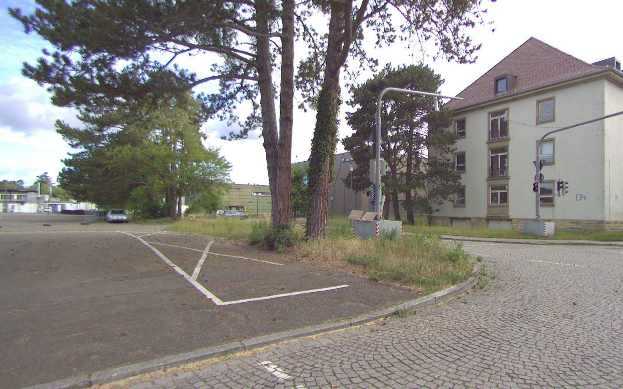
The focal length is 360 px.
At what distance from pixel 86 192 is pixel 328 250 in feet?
130

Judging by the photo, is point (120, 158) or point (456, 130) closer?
point (456, 130)

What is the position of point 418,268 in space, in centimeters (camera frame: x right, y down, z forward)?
(228, 151, 750)

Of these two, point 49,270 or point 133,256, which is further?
point 133,256

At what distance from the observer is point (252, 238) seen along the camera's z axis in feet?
42.1

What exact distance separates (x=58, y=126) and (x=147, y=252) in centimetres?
3910

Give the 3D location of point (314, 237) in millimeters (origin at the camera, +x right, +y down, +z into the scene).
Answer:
(100, 1323, 11461)

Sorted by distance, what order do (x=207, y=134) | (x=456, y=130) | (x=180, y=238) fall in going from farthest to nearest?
(x=207, y=134)
(x=456, y=130)
(x=180, y=238)

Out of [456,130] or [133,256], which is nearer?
[133,256]

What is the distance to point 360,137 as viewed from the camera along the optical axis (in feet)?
122

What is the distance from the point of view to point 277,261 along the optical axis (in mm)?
9154

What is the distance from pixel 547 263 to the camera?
10205 mm

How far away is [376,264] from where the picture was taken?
8.10m

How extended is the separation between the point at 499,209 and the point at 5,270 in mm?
35912

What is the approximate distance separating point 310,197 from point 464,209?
96.4 ft

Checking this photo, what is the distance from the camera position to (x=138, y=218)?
125 feet

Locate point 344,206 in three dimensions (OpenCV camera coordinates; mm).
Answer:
(5093, 1853, 54145)

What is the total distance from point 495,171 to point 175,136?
3312 cm

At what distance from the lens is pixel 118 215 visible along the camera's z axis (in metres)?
37.0

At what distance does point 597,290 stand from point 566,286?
487 millimetres

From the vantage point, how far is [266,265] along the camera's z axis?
28.2 ft

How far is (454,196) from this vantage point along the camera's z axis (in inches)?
1505

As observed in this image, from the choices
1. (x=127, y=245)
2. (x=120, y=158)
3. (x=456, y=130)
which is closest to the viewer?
(x=127, y=245)
